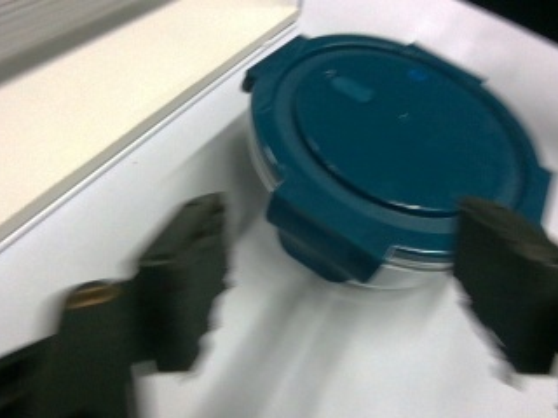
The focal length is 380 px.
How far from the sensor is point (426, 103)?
18.8 centimetres

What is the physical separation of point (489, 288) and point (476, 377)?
0.438ft

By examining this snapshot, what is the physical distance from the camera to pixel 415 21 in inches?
15.14

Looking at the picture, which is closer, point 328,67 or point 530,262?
point 530,262

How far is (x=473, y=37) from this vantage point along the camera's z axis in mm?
386

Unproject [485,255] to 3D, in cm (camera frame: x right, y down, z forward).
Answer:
(4.5, 1.0, 8.0)

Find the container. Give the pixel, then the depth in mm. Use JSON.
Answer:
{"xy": [403, 148], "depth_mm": 165}

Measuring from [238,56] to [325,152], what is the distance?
165mm

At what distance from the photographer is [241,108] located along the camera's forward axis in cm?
26.6

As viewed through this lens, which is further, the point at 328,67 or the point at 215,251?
the point at 328,67

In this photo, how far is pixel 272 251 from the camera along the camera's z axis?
0.678ft

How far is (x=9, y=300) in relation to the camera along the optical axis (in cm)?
17.4

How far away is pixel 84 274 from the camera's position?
18.5cm

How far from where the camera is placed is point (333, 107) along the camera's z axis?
0.17 metres

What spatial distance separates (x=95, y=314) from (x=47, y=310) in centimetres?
13.3

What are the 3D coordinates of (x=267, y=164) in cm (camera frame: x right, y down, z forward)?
(-0.4, -1.8, 15.5)

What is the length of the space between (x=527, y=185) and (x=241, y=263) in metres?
0.14
